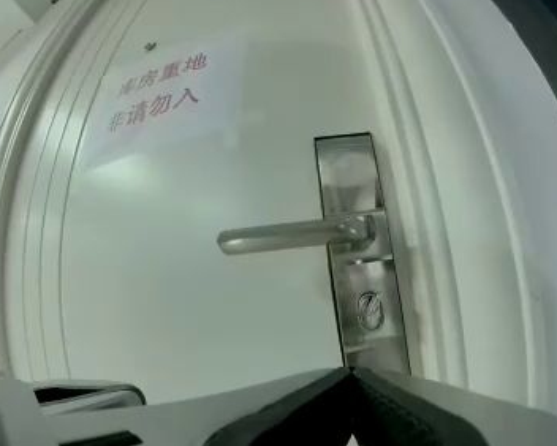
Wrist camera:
The distance between the lens and pixel (x=549, y=92) is 19.3 centimeters.
Looking through the camera, the round lock cylinder near (x=371, y=309) is about 21.5 centimeters away.
Of the pair the handle near (x=295, y=234) and pixel (x=372, y=124), the one farther out is pixel (x=372, y=124).
The scene depth at pixel (x=477, y=98) is 19.9 centimeters.
